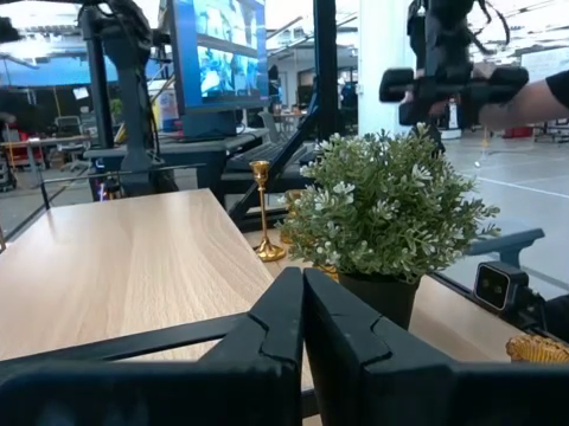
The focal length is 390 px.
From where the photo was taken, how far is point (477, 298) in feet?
1.36

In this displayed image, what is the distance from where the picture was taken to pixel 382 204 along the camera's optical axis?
1.029 feet

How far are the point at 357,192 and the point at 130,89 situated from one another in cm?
52.1

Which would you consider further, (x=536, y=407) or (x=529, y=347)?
(x=529, y=347)

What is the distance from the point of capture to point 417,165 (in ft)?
1.05

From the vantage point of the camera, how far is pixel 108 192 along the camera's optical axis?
71.2cm

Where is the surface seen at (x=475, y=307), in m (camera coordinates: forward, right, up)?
(0.399, 0.196, -0.097)

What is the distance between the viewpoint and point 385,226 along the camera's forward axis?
32.5cm

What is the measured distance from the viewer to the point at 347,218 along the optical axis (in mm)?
325

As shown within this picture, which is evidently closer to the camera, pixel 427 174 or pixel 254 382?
pixel 254 382

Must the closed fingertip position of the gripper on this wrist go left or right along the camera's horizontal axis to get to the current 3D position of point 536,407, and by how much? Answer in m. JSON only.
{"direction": "right", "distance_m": 0.019}

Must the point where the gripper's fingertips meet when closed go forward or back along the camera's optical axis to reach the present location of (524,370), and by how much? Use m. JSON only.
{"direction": "back", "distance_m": 0.074}

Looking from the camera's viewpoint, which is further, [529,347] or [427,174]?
[427,174]

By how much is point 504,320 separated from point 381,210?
0.19 metres

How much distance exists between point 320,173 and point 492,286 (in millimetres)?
213

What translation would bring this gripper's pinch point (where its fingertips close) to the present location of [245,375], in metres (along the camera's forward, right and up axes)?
(-0.075, -0.009, 0.005)

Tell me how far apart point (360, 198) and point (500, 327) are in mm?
192

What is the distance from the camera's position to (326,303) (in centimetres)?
8.1

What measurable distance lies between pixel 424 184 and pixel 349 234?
2.91 inches

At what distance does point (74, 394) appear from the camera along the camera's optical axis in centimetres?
3.5

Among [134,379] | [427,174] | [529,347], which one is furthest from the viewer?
[427,174]

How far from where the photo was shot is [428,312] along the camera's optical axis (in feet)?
1.28

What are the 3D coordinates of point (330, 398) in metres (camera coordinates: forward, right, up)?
(0.077, 0.009, -0.037)

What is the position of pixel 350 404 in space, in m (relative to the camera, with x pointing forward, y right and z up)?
(0.065, 0.011, -0.033)

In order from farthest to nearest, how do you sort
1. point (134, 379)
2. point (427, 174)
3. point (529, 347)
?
point (427, 174) > point (529, 347) > point (134, 379)

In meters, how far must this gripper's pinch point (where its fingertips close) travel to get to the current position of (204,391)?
0.08

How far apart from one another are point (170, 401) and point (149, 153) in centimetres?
72.7
